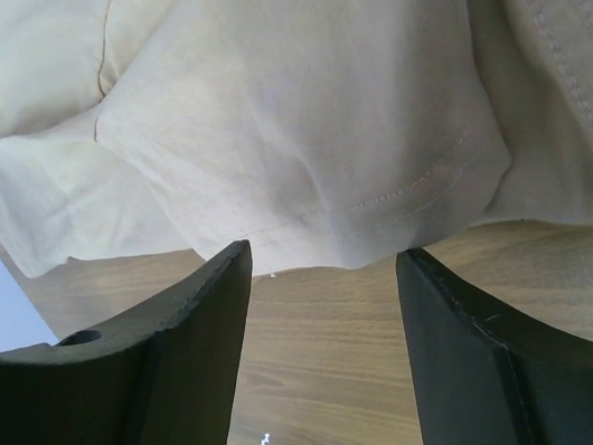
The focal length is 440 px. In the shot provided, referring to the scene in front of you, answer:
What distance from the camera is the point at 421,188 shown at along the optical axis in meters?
0.15

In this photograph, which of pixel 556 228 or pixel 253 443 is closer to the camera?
pixel 556 228

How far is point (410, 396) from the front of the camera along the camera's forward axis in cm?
21.3

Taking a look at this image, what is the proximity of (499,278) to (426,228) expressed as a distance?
0.04 metres

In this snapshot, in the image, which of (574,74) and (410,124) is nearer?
(574,74)

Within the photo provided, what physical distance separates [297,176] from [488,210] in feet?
0.25

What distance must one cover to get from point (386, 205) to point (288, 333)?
4.95 inches

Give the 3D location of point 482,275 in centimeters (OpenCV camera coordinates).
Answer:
(7.3, 2.0, 16.4)

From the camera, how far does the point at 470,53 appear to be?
13.5cm

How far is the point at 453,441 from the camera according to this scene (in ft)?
0.32

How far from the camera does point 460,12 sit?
0.13 m

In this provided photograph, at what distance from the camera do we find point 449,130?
14.4 cm

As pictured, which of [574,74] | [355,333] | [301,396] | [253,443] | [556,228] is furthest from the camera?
[253,443]

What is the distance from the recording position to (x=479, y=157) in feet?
0.47

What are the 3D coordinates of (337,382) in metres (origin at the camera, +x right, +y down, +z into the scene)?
(0.024, 0.091, 0.245)

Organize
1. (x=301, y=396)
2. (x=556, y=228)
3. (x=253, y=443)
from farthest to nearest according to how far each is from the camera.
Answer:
(x=253, y=443) → (x=301, y=396) → (x=556, y=228)

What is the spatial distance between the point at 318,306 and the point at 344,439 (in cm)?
9.6

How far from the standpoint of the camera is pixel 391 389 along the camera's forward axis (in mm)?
220

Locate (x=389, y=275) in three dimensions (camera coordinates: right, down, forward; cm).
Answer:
(4.2, 2.3, 19.2)

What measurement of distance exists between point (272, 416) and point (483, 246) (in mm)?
211

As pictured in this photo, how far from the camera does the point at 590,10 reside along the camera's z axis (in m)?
0.11

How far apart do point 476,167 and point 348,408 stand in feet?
0.54

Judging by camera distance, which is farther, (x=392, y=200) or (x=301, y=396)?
(x=301, y=396)
